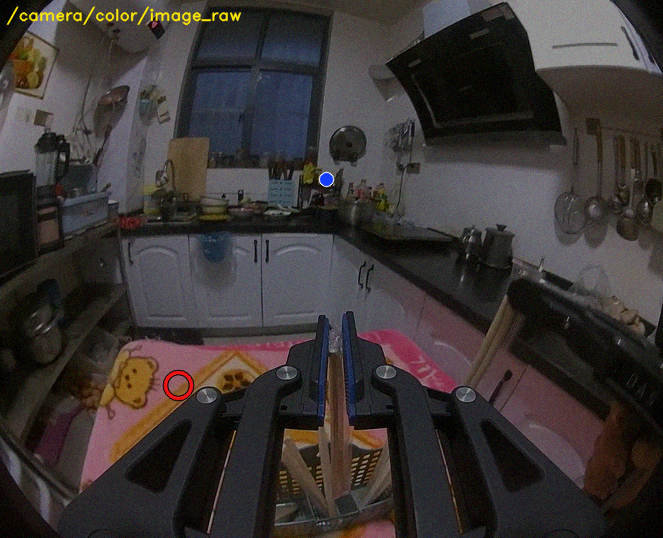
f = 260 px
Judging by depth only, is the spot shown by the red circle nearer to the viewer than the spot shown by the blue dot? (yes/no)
Yes.
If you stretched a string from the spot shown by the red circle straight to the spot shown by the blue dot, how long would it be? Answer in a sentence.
The 3D distance between the spot shown by the red circle and the spot shown by the blue dot comes to 167 cm.
